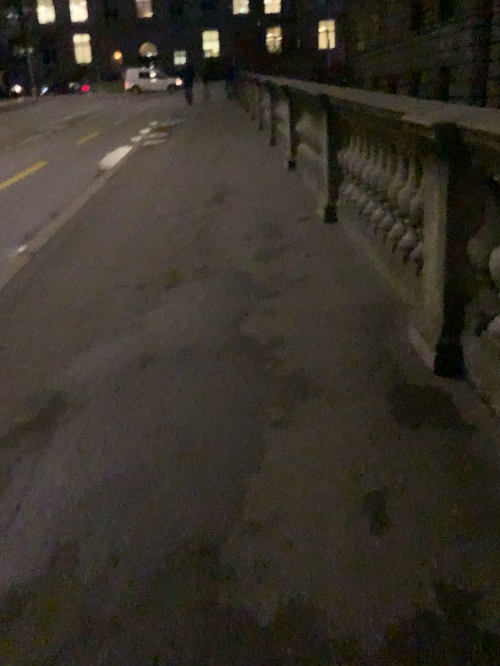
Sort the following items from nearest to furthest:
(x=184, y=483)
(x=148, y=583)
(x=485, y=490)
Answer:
(x=148, y=583) < (x=485, y=490) < (x=184, y=483)

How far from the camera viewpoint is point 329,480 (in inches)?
91.1

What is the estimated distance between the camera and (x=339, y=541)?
2020mm

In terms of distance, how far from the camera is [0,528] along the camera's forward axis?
223 cm

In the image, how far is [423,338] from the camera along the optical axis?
125 inches

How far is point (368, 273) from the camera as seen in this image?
4419 mm

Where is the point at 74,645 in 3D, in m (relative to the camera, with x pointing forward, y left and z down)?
(1.74, 0.43, 0.77)

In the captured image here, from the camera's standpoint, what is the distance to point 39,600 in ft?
6.26

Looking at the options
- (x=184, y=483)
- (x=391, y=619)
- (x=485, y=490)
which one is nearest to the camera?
(x=391, y=619)

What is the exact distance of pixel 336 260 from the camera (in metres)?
4.74

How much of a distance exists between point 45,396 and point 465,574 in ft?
6.58

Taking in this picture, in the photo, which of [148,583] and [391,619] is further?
[148,583]

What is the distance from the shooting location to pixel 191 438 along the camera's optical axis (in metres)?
2.65

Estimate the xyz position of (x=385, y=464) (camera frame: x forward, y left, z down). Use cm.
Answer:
(238, -46, 45)

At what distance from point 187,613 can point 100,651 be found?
232mm

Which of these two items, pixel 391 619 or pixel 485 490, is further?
pixel 485 490

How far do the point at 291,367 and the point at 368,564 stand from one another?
137cm

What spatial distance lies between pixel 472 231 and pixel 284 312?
1319 millimetres

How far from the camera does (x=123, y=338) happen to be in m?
3.73

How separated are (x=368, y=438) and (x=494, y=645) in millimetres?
998

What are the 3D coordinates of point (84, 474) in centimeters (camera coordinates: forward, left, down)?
(248, 59, 50)

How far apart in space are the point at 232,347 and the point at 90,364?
0.71 meters
